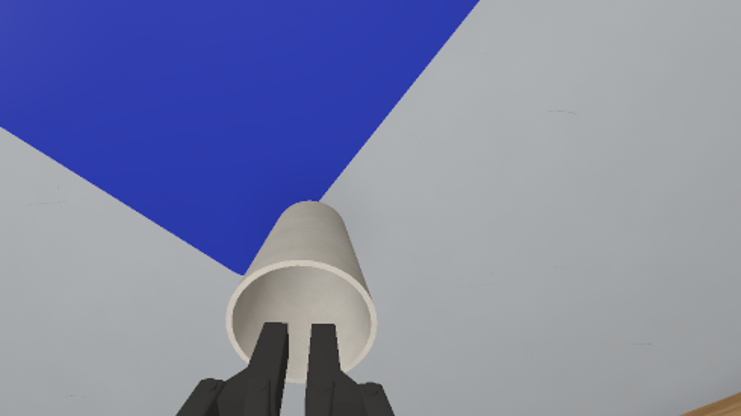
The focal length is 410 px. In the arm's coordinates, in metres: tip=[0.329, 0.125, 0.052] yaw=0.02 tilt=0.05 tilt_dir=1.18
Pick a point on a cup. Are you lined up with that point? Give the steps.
Cup: at (304, 289)
Spot straight below the gripper: (313, 207)
Offset right in the image ≈ -0.005 m
Offset up in the image ≈ -0.049 m
Image right, in the arm's axes = (cos(yaw), sin(yaw)) = (cos(0.02), sin(0.02)) = (1.000, 0.020)
Image up, in the arm's axes = (-sin(yaw), cos(yaw)) = (-0.020, 1.000)
Move = offset right · image right + offset up · image up = -0.005 · (1.000, 0.020) + (-0.049) · (-0.020, 1.000) = (-0.004, -0.049) m
New position = tip + move = (0.329, 0.125) + (-0.004, -0.049) = (0.325, 0.076) m
Length of the move = √((-0.004)² + (-0.049)²) = 0.049 m
Lined up (within 0.02 m)? 0.049 ≥ 0.02, so no
